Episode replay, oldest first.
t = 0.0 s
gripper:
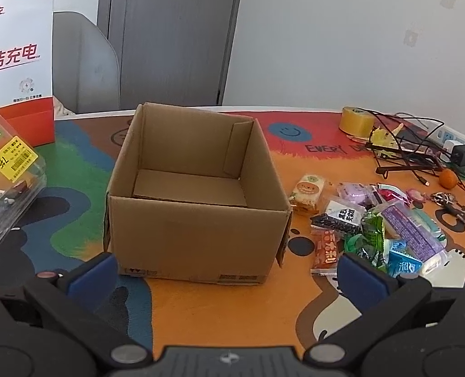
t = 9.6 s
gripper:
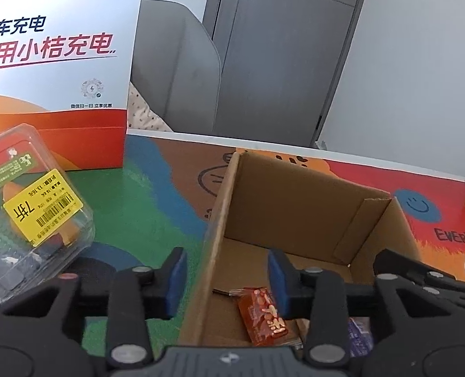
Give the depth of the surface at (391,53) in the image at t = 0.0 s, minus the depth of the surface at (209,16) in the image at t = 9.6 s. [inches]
-24.5 inches

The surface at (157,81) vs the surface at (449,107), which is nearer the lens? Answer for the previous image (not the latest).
the surface at (449,107)

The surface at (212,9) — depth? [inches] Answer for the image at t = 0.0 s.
~75.4 inches

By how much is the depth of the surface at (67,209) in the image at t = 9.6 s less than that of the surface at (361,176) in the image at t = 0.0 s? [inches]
13.1 inches

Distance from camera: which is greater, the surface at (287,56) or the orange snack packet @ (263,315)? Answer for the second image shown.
the surface at (287,56)

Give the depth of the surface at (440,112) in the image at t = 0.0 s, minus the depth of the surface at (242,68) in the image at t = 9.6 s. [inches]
-37.8 inches

